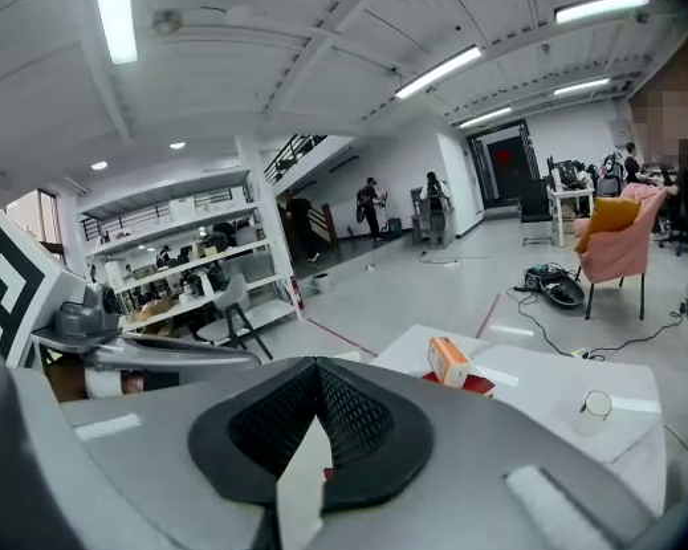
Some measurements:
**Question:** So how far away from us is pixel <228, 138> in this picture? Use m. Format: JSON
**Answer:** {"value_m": 2.141}

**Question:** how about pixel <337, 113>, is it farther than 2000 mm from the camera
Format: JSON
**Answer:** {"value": true}

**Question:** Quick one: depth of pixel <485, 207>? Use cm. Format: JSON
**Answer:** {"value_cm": 547.3}

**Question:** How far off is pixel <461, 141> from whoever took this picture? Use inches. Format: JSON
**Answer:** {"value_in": 180.8}

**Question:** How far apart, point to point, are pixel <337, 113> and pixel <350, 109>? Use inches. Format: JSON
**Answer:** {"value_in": 9.7}

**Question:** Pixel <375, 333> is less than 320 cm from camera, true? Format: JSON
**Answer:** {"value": true}

